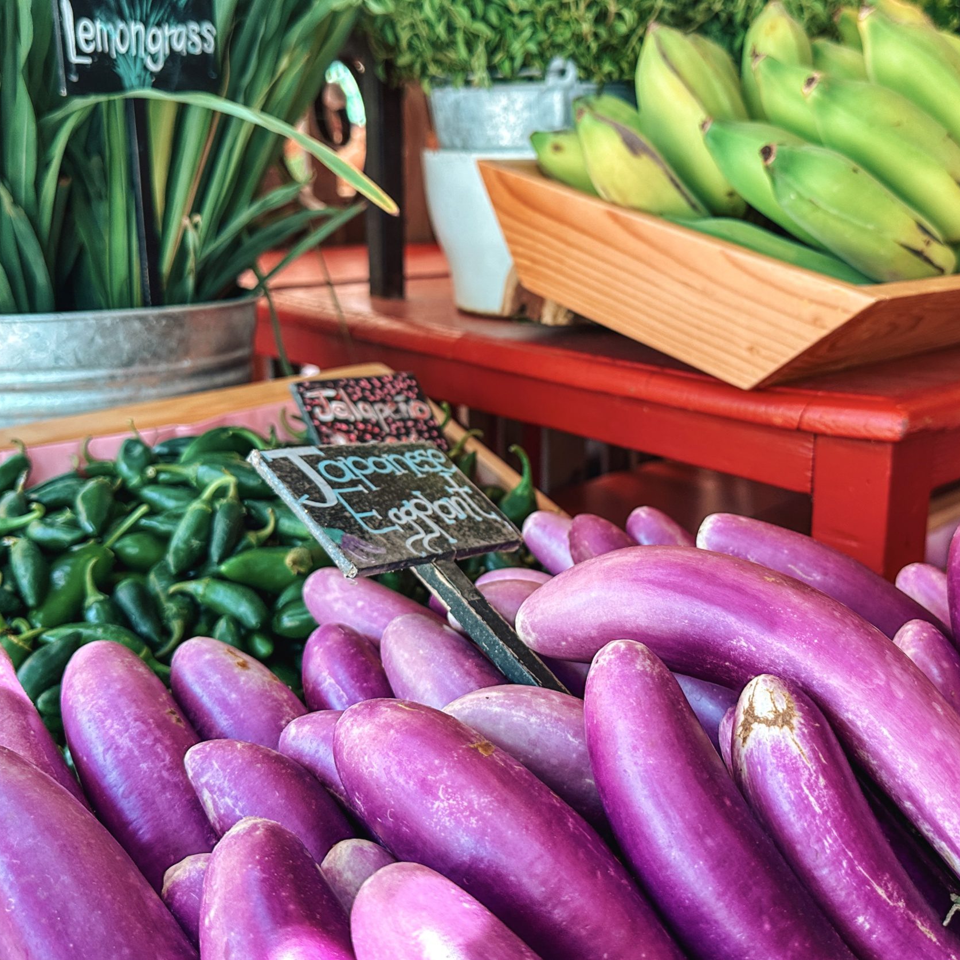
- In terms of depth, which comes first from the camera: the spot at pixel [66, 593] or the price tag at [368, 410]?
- The spot at pixel [66, 593].
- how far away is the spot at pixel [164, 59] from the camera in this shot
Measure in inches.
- 36.0 inches.
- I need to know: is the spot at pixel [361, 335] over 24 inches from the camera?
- Yep.
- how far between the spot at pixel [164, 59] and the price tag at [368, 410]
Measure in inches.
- 10.5 inches.
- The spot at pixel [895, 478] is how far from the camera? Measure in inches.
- 32.7 inches.
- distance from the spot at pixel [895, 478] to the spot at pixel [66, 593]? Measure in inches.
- 19.2 inches.
